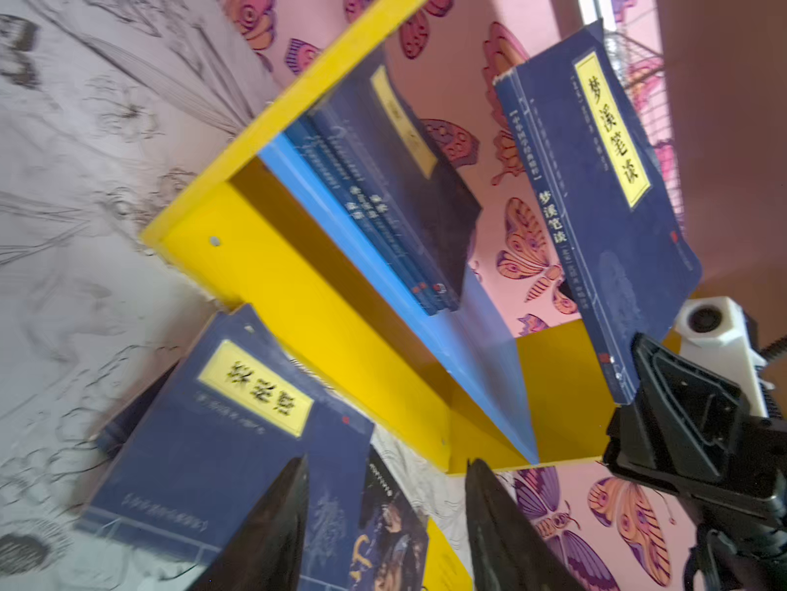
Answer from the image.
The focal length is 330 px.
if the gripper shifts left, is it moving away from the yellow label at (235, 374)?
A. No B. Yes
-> A. No
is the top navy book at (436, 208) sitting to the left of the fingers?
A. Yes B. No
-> B. No
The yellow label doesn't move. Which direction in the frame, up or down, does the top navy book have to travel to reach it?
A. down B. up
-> A. down
